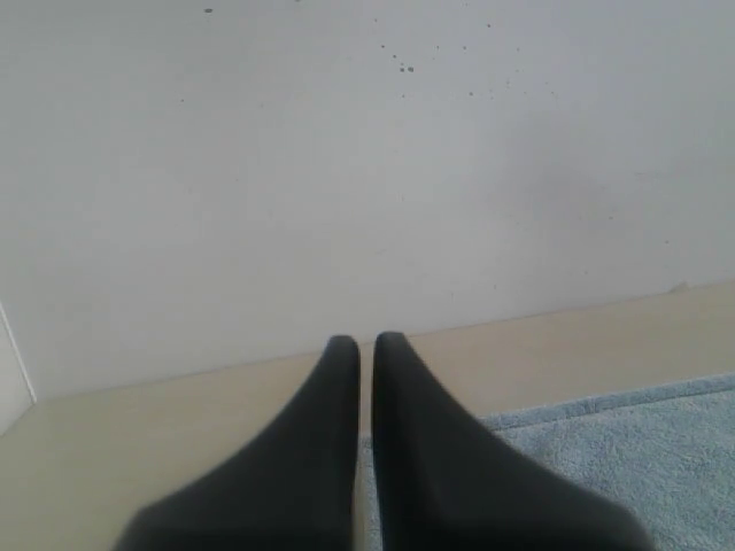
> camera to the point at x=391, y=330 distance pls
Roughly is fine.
Depth: 72 cm.
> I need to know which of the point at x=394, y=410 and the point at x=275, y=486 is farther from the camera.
That's the point at x=394, y=410.
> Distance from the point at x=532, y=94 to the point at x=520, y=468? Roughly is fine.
61 cm or so.
